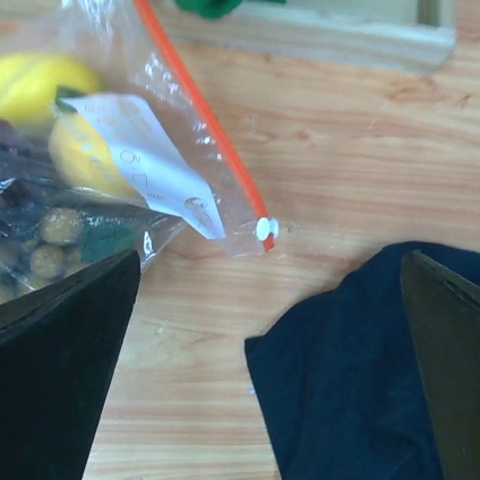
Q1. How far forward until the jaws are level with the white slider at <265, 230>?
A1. 10.3 cm.

